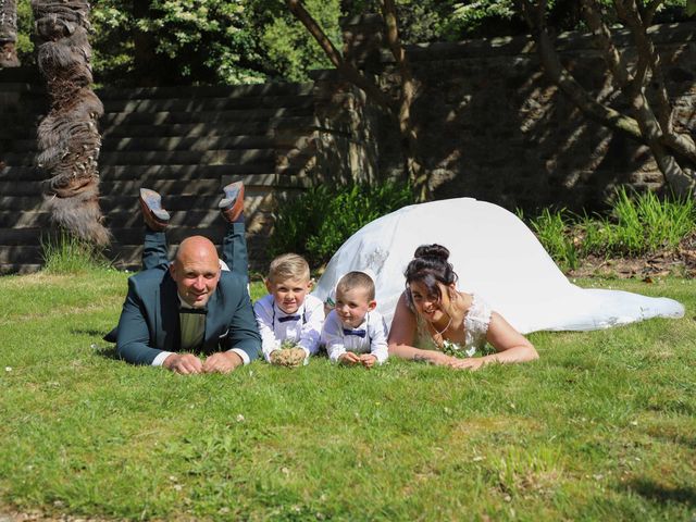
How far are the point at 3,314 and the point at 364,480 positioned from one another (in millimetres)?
6542

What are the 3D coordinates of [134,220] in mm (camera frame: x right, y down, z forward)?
(-3354, -640, 14344)

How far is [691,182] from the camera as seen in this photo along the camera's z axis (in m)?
13.4

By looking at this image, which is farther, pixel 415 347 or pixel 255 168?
pixel 255 168

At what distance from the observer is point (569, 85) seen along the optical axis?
14086 mm

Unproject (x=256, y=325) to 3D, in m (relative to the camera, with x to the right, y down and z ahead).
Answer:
(-0.66, 0.47, 6.60)

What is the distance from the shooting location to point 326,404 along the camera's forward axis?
16.5 ft

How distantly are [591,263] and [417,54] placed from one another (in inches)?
237

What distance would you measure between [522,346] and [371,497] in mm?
2835

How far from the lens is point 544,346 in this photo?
6.96 meters

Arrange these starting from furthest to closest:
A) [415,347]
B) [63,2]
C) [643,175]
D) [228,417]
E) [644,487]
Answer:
[643,175], [63,2], [415,347], [228,417], [644,487]

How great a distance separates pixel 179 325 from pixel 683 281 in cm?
675

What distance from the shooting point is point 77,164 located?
1284 cm

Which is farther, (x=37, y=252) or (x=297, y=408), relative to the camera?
(x=37, y=252)

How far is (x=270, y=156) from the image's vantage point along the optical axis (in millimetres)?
15188

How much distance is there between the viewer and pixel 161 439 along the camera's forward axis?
450 cm

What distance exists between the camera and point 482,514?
3.54 meters

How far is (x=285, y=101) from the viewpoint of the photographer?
54.1 ft

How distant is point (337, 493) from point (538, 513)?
829mm

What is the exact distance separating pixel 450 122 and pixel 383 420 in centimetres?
1228

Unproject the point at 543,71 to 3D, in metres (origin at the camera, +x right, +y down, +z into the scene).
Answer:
(3.37, -3.28, 15.78)

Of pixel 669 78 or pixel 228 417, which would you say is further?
pixel 669 78

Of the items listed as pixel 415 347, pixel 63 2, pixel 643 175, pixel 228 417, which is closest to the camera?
pixel 228 417
